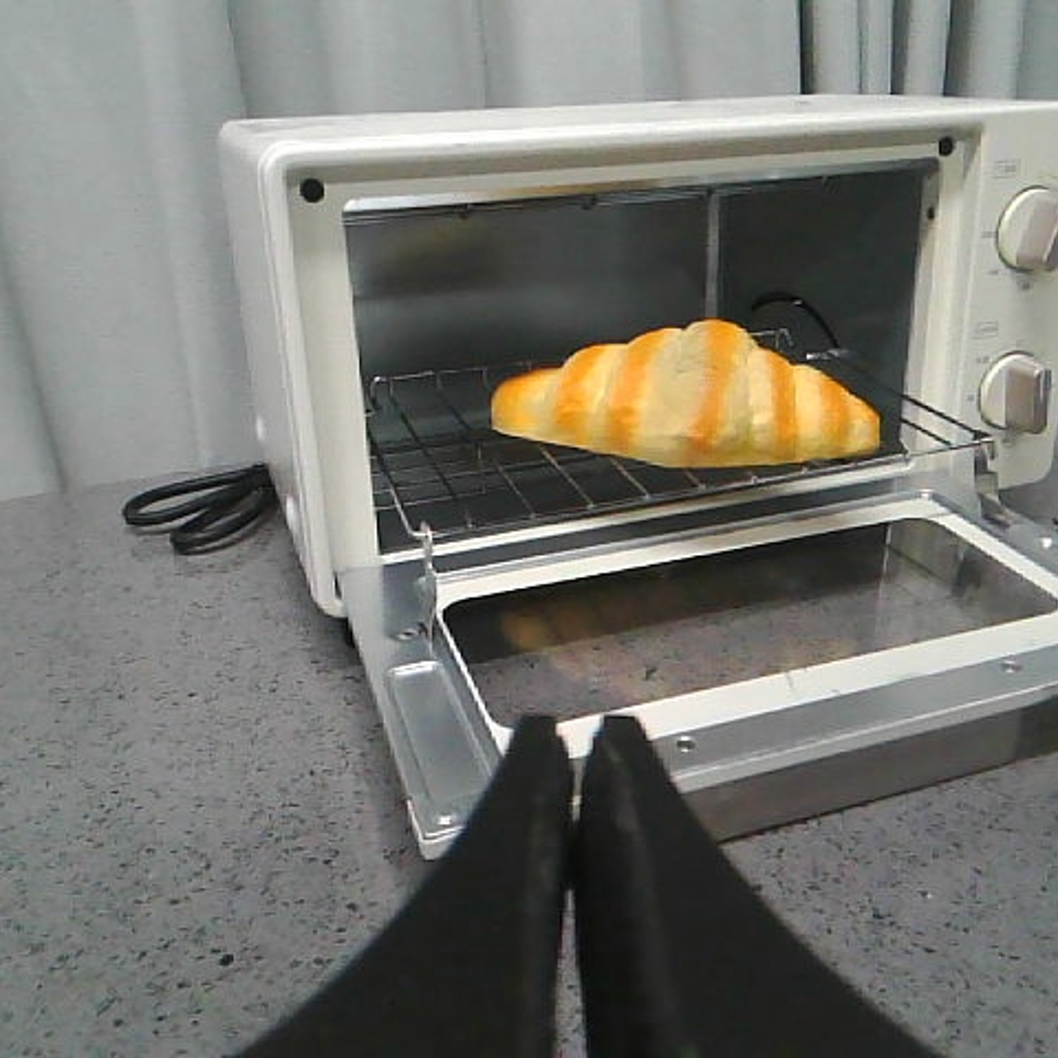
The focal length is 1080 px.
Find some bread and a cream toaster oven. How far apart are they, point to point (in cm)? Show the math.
Bread: at (695, 395), depth: about 40.8 cm
Cream toaster oven: at (827, 638), depth: about 44.0 cm
Gap in the image plane: about 11.2 cm
Depth gap = 44.0 - 40.8 = 3.2 cm
Total distance = sqrt(gap in the image plane^2 + depth gap^2) = sqrt(11.2^2 + 3.2^2) = 11.6 cm
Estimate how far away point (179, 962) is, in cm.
29.7
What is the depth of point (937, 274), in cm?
48.5
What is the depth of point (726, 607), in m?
0.469
